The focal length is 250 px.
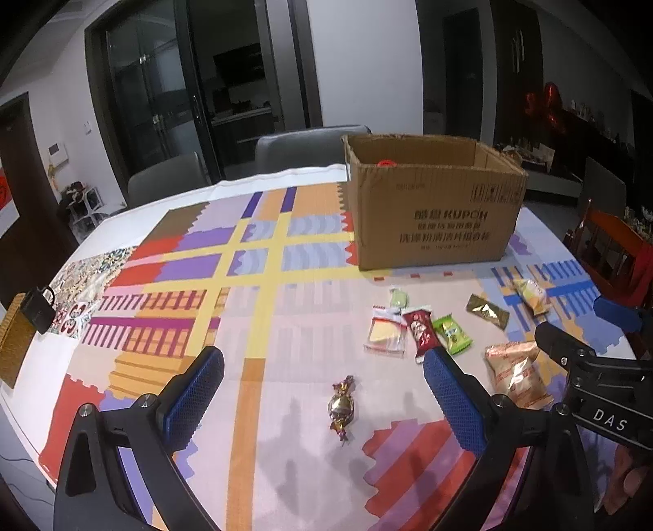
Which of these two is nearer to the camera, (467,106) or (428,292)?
(428,292)

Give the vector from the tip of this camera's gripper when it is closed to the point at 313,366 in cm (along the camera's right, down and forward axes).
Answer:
(-1.0, 5.6, 11.7)

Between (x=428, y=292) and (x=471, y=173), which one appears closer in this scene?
(x=471, y=173)

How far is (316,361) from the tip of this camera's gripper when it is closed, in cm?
13.2

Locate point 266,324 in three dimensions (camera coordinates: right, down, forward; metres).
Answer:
(-0.068, 0.056, 0.293)

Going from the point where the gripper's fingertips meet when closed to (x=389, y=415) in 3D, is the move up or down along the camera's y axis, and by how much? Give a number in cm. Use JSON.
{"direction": "down", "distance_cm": 9.1}

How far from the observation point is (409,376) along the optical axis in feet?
0.738

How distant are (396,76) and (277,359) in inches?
58.25

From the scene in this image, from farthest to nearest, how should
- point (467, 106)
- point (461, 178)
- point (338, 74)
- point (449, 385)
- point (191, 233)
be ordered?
1. point (467, 106)
2. point (338, 74)
3. point (191, 233)
4. point (461, 178)
5. point (449, 385)

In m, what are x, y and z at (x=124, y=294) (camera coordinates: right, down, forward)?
(-0.381, 0.032, 0.369)

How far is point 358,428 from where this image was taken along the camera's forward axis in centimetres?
19.5

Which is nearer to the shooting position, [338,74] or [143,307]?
[143,307]

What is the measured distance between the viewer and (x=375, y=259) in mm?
324

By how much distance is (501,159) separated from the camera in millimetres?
270

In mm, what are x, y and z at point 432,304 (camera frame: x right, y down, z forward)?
(133, 33, 286)

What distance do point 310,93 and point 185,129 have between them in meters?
0.867

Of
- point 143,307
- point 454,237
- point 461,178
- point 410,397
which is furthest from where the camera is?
point 143,307

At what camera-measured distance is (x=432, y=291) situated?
302mm

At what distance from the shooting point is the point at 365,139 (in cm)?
33.8

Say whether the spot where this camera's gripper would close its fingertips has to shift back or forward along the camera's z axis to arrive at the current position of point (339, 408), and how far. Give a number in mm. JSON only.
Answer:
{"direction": "forward", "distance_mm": 65}

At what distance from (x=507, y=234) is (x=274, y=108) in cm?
160.8

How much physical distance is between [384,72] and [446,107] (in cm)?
243.2

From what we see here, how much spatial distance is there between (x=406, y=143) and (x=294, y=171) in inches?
16.21

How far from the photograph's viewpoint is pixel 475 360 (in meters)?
0.223

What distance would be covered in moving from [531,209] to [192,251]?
106.49 inches

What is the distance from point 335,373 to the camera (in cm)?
23.9

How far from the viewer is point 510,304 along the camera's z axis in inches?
10.42
